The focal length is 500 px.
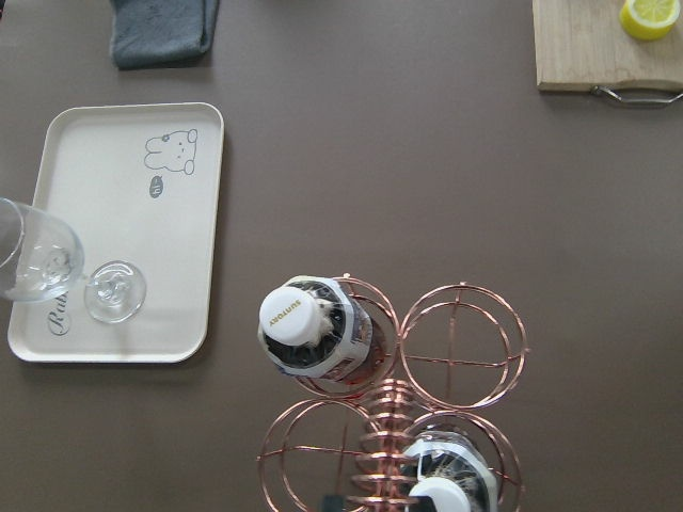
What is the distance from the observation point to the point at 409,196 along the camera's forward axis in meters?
0.555

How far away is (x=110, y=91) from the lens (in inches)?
24.65

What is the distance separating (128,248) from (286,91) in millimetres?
263

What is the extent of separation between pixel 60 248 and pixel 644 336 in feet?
1.816

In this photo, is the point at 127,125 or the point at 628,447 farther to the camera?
the point at 127,125

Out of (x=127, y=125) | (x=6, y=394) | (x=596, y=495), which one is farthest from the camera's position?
(x=127, y=125)

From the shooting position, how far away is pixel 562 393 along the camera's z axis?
0.488 m

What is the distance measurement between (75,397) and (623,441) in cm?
55.7

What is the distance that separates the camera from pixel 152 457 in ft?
1.660

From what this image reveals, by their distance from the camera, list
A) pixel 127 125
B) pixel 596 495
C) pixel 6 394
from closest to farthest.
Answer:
pixel 596 495 → pixel 6 394 → pixel 127 125

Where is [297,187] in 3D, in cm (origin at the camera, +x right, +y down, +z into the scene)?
(-5.1, -8.2, 57.0)

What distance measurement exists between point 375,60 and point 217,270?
1.035 feet

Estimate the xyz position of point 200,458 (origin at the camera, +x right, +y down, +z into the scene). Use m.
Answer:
(-0.144, 0.202, 0.502)

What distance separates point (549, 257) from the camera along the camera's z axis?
524 millimetres

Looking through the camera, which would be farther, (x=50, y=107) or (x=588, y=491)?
(x=50, y=107)

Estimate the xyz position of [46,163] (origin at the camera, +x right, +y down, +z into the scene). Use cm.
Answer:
(-35.9, -11.6, 60.1)

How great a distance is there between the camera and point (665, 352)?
1.606 feet

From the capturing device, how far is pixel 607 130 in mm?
555

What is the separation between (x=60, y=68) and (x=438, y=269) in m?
0.546

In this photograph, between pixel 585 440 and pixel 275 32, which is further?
pixel 275 32

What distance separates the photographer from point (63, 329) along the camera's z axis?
0.548 metres

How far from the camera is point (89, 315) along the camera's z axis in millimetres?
550

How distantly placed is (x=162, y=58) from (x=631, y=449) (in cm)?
67.7
